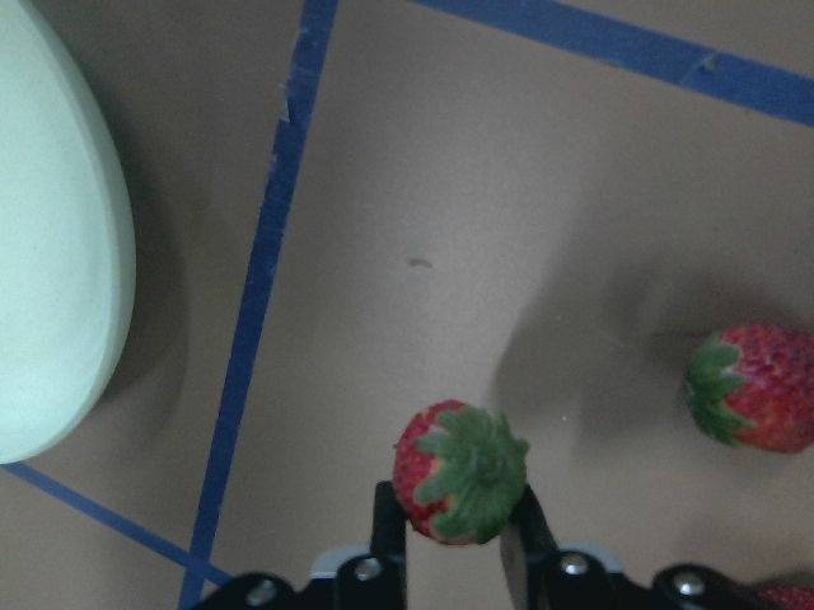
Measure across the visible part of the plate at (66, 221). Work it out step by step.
Physical span ≈ 12.4 cm
Edges: (67, 54), (67, 433)
Apparent span = 433 − 54 = 379 px
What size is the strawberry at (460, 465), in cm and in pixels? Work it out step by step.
Physical span ≈ 3.2 cm
Edges: (437, 540), (478, 408)
Apparent span = √((478 − 437)² + (540 − 408)²) = 138 px
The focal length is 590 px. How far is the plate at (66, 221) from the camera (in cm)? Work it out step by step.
Depth = focal length × physical span / apparent span = 590 × 12.4 / 379 = 19.3 cm
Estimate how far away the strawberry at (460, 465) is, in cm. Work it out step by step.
Depth = focal length × physical span / apparent span = 590 × 3.2 / 138 = 13.7 cm
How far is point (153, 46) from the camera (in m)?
0.179
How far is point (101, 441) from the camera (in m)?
0.241
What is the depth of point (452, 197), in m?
0.166
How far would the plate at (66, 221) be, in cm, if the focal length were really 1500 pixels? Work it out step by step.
Depth = focal length × physical span / apparent span = 1500 × 12.4 / 379 = 49.1 cm
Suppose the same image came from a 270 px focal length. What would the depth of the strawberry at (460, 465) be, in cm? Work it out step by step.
Depth = focal length × physical span / apparent span = 270 × 3.2 / 138 = 6.3 cm
